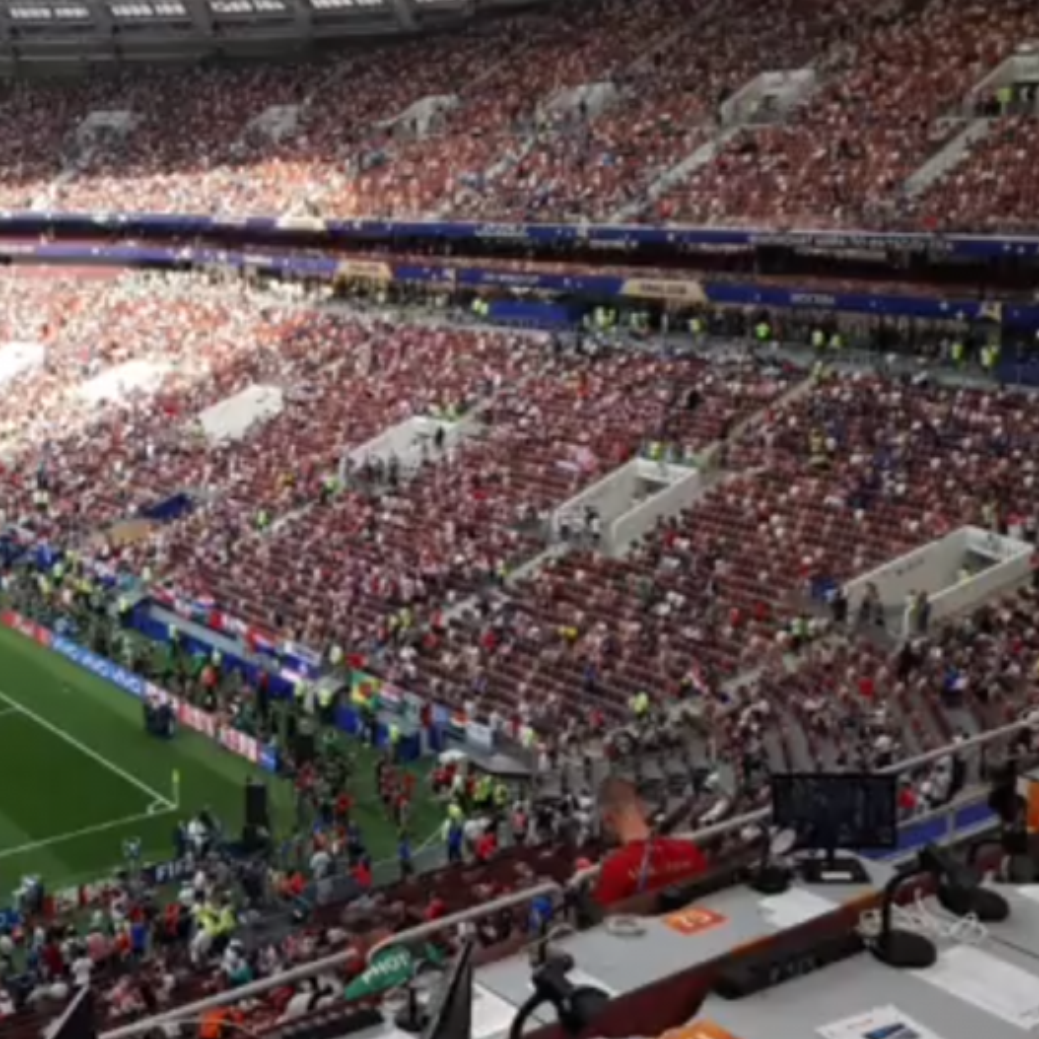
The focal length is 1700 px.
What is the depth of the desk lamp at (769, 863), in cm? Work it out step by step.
Opposite edges: (770, 831), (770, 895)
Real size ≈ 27.9 cm
Apparent size = 895 - 831 = 64 px
Distance = focal length * real size / apparent size = 1700 * 27.9 / 64 = 741.1 cm
